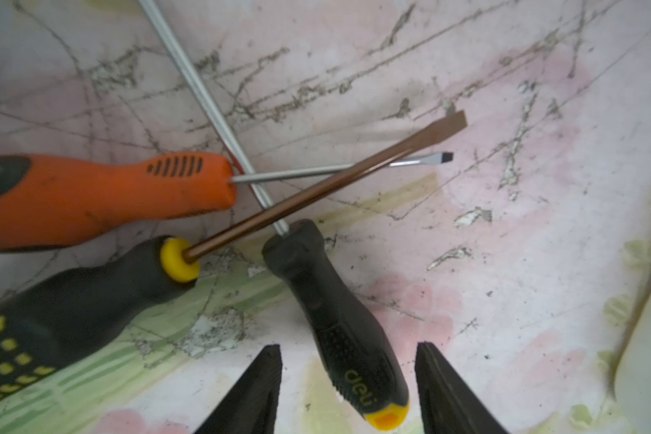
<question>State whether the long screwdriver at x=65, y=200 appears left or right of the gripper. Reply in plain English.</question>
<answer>To center on the long screwdriver at x=65, y=200, the arm must translate left.</answer>
